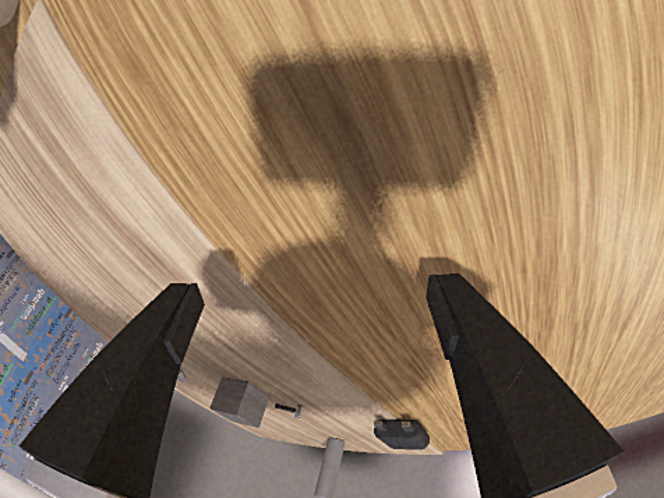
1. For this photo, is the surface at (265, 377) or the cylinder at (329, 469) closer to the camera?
the surface at (265, 377)
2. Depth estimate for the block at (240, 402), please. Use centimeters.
~23.7 cm
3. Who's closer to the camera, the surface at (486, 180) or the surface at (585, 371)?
the surface at (486, 180)
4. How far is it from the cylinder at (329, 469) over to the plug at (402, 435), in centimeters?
~14.9 cm
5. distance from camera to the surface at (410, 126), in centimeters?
~7.7 cm
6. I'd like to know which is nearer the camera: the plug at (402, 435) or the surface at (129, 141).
the surface at (129, 141)
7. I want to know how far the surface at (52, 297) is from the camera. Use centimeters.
~48.8 cm
